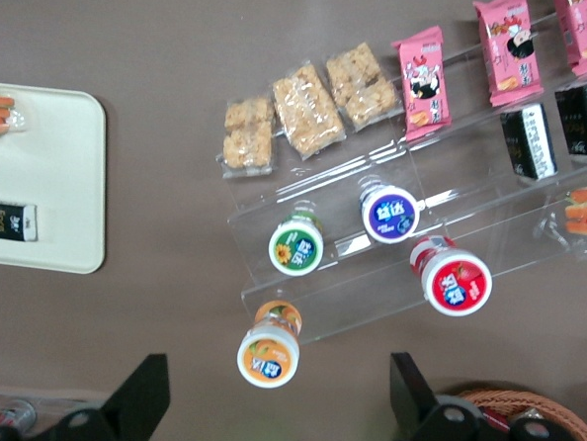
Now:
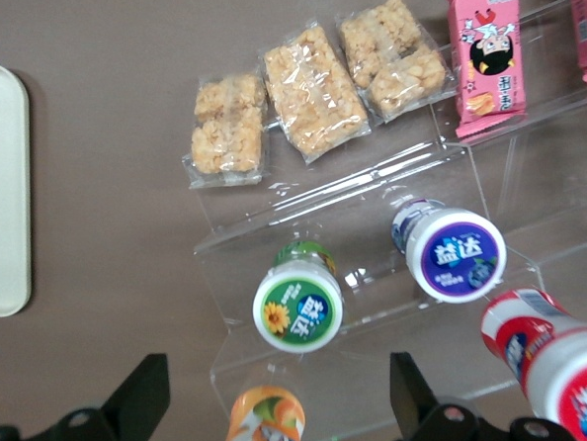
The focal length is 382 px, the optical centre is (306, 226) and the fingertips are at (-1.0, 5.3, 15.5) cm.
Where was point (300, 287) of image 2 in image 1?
[297, 234]
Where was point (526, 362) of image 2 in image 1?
[422, 269]
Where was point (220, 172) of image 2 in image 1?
[244, 166]
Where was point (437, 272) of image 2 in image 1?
[378, 224]
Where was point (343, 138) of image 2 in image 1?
[327, 142]
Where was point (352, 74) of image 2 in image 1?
[333, 97]
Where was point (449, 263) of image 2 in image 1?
[385, 218]
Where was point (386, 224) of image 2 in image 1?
[356, 200]
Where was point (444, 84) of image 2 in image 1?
[395, 105]
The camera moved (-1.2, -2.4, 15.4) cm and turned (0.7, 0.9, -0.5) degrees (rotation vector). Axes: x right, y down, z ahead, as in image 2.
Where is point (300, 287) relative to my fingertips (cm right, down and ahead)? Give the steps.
Match in image 1: (297, 234)
Lens distortion: small
Corrected for the turn = (297, 234) rotated by (-0.7, -0.9, 0.5) degrees = (291, 239)
Disparity in y = 239 - 287 = -48 px
Pixels from centre = 239 - 226 = 13 px
Depth = (focal length * move down - pixels from centre * move ahead) / disparity = (382 * (-2.4) - 13 * 15.4) / (-48) = (-916.8 - 200.2) / (-48) = -1117 / (-48) = 23.3 cm
Right of the camera = (x - centre x) * depth / focal length = (300 - 306) * 23.3 / 382 = -0.4 cm
Down from the camera = (y - centre y) * depth / focal length = (287 - 226) * 23.3 / 382 = 3.7 cm
Offset = (right, down, depth) - fingertips = (-0.4, 3.7, 23.3) - (-1.0, 5.3, 15.5) = (0.6, -1.6, 7.8) cm
Would the fingertips close on that exact spot? no
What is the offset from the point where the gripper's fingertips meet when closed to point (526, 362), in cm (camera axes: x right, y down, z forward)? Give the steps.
Match in image 1: (422, 269)
Lens distortion: small
Corrected for the turn = (422, 269) rotated by (-0.7, -0.9, 0.5) degrees = (415, 275)
Disparity in x = 415 - 526 = -111 px
Pixels from centre = 415 - 306 = 109 px
Depth = (focal length * move right - pixels from centre * move ahead) / disparity = (382 * (-1.2) - 109 * 15.4) / (-111) = (-458.4 - 1678.6) / (-111) = -2137 / (-111) = 19.3 cm
Right of the camera ≈ 11.2 cm
Down from the camera ≈ 7.0 cm
Offset = (right, down, depth) - fingertips = (11.2, 7.0, 19.3) - (-1.0, 5.3, 15.5) = (12.2, 1.7, 3.8) cm
Would the fingertips close on that exact spot? no
